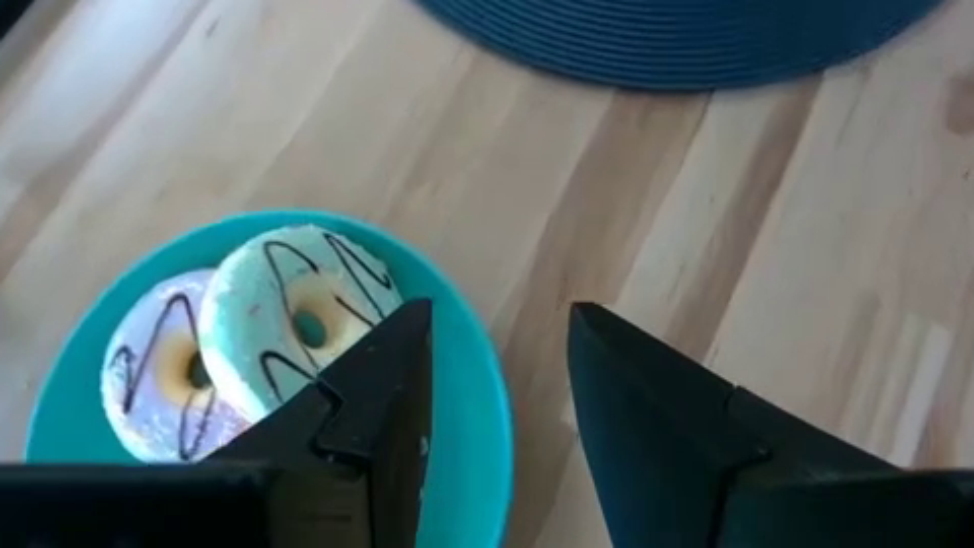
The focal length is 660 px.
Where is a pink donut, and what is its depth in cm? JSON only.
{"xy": [171, 417], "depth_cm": 25.8}
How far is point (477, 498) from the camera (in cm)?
25.7
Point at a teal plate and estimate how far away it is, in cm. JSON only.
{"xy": [72, 437], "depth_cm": 27.1}
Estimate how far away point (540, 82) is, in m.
0.33
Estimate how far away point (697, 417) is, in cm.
6.8
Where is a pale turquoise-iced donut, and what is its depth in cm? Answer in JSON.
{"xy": [301, 293], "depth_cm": 25.6}
